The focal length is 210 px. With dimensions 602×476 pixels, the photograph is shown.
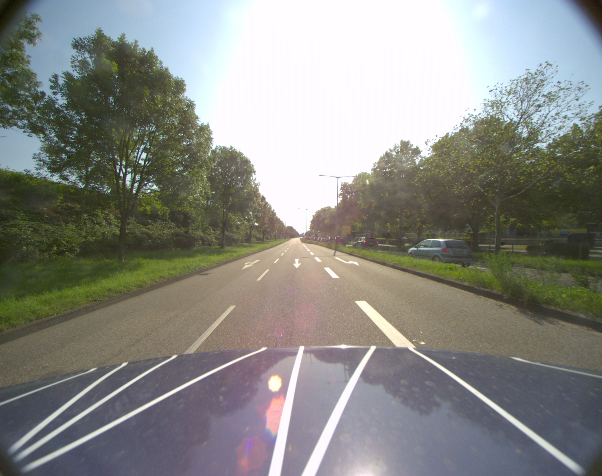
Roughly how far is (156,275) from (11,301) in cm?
357

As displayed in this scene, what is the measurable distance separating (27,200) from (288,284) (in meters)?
19.1

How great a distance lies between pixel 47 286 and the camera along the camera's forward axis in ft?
20.3

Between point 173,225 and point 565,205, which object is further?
point 173,225

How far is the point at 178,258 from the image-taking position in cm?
1440

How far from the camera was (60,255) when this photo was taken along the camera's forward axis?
419 inches

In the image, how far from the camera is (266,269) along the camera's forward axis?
1149 cm

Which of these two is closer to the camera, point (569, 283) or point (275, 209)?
point (569, 283)

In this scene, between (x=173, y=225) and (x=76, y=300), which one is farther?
(x=173, y=225)

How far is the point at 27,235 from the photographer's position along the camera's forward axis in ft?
32.4

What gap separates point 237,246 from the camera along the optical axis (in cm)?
3032

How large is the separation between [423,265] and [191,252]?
18538 millimetres

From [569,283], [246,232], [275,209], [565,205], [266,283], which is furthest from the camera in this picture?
[275,209]

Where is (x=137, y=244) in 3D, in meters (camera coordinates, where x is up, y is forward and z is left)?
(-0.33, 15.66, 12.21)

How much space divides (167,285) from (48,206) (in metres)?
15.2

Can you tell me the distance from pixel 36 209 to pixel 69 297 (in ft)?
43.7

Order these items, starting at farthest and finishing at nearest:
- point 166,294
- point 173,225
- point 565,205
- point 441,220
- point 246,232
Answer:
point 246,232 → point 441,220 → point 173,225 → point 565,205 → point 166,294

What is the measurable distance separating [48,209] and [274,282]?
18039mm

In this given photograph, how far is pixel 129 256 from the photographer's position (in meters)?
13.8

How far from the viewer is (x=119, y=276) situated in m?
8.24

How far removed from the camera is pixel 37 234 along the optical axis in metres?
11.5

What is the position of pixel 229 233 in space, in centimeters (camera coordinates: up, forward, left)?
(128, 3834, 1318)

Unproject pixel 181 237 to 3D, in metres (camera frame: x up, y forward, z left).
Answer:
(0.27, 21.09, 12.08)
